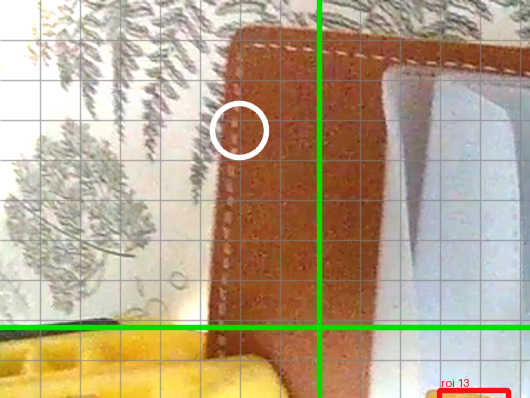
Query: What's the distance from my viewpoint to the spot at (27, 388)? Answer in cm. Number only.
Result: 12.5
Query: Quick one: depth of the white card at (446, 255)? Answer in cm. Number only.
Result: 10.4
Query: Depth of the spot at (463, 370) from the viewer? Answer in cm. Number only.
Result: 10.4
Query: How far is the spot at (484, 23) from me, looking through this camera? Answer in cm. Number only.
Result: 10.9
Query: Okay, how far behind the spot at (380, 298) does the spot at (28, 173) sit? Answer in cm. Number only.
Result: 9.5
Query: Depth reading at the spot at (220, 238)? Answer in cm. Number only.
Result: 12.8
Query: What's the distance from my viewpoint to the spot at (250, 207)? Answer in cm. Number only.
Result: 12.5
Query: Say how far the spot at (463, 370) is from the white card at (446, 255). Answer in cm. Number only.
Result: 1.7
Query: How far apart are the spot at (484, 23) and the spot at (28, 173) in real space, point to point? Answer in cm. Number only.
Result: 15.0
